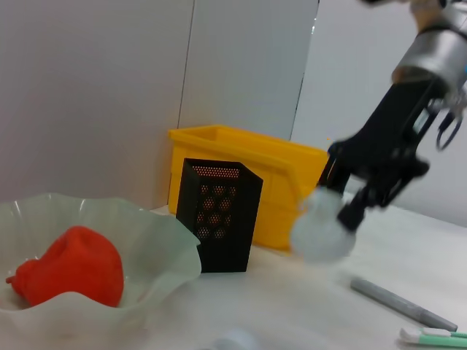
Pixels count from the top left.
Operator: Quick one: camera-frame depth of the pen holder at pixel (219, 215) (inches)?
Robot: Depth: 18.4 inches.
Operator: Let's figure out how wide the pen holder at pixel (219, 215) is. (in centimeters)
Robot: The pen holder at pixel (219, 215): about 9.1 centimeters.
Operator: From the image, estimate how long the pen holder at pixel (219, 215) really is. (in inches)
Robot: It comes to about 5.2 inches.
